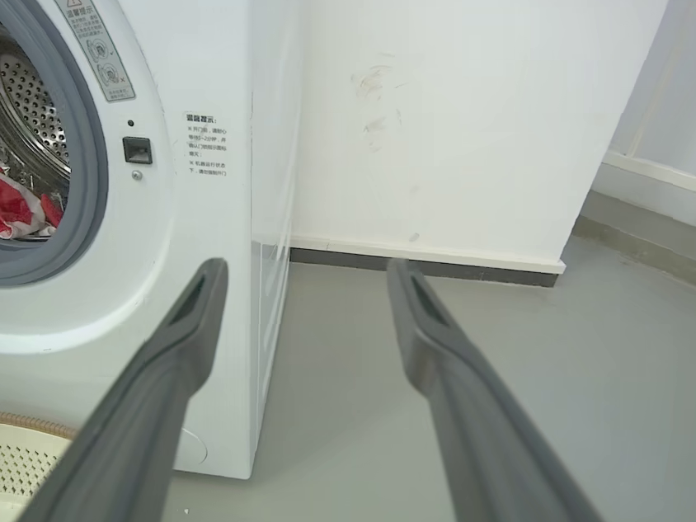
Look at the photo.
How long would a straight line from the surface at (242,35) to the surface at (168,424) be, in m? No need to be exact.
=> The straight-line distance between the surface at (242,35) and the surface at (168,424) is 0.26 m.
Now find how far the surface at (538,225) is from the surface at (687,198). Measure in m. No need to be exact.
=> The actual distance between the surface at (687,198) and the surface at (538,225) is close to 0.76 m.
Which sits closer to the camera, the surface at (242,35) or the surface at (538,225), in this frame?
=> When the surface at (242,35) and the surface at (538,225) are compared by distance to the camera, the closer is the surface at (242,35).
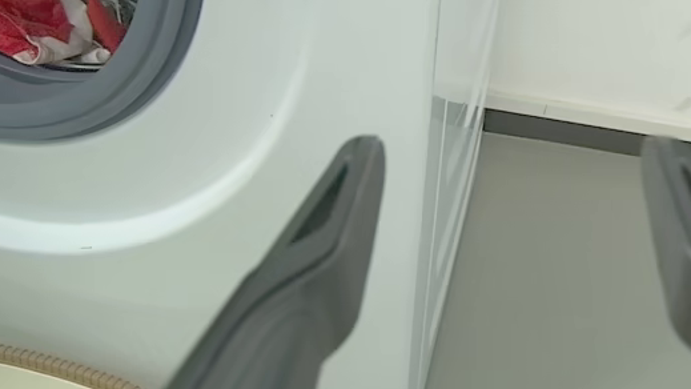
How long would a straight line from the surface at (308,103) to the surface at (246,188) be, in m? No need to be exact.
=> The straight-line distance between the surface at (308,103) and the surface at (246,188) is 0.08 m.
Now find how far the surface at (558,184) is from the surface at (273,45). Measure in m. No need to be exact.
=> The actual distance between the surface at (273,45) and the surface at (558,184) is close to 0.67 m.
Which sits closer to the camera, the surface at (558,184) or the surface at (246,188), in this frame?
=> When the surface at (558,184) and the surface at (246,188) are compared by distance to the camera, the closer is the surface at (246,188).
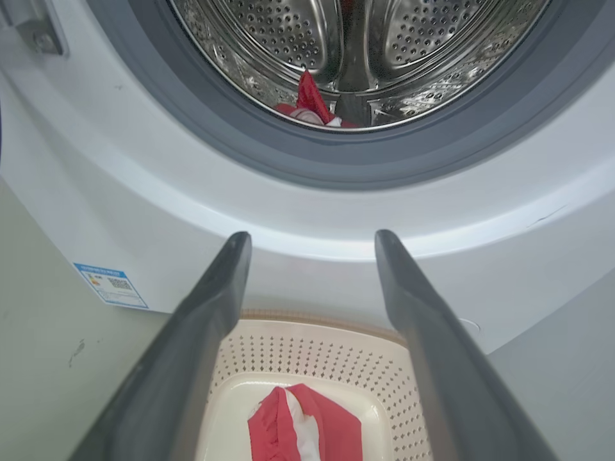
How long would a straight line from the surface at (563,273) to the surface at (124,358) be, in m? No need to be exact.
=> The straight-line distance between the surface at (563,273) and the surface at (124,358) is 0.58 m.
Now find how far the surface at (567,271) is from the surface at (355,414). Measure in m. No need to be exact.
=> The actual distance between the surface at (355,414) and the surface at (567,271) is close to 0.32 m.
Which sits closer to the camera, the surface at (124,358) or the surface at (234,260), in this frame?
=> When the surface at (124,358) and the surface at (234,260) are compared by distance to the camera, the closer is the surface at (234,260).
